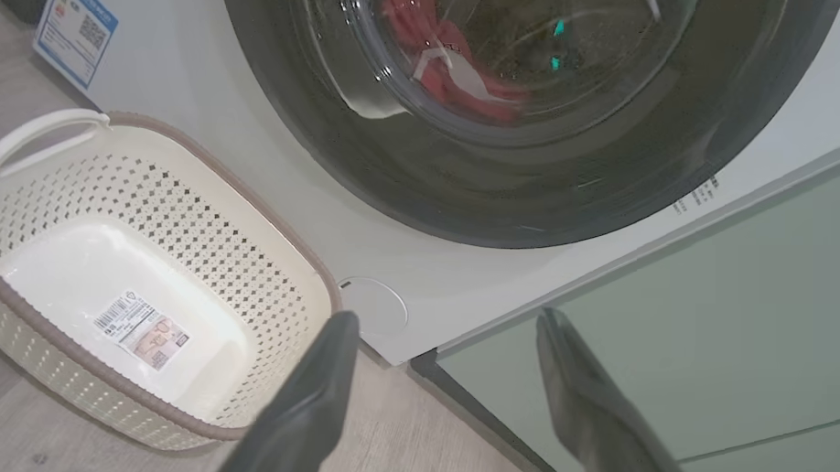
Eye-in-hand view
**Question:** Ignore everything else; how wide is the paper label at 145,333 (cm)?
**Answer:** roughly 5.5 centimeters

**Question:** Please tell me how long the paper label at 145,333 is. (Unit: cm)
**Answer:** roughly 8.5 centimeters

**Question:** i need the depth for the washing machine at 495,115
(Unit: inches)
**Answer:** roughly 20.3 inches

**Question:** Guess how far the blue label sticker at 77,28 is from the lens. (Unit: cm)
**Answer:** roughly 48.0 centimeters

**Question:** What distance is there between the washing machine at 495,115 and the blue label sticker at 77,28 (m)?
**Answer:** roughly 0.482 meters

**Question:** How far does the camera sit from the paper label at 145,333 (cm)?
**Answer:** roughly 50.1 centimeters

